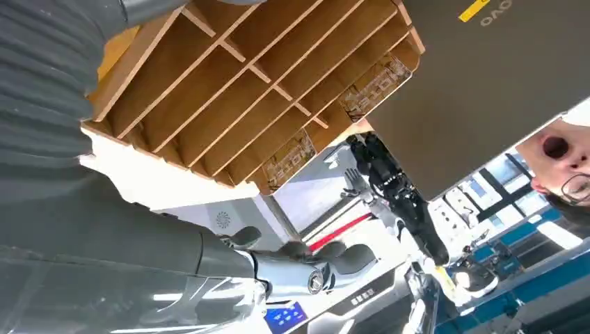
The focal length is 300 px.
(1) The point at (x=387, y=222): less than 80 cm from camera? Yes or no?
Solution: No.
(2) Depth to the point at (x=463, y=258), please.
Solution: Around 185.8 cm.
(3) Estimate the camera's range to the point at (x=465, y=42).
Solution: Around 27.8 cm.
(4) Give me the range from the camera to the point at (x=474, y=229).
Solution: Around 188.1 cm.
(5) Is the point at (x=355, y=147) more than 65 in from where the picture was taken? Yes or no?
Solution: Yes.
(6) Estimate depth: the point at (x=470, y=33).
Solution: Around 27.7 cm.
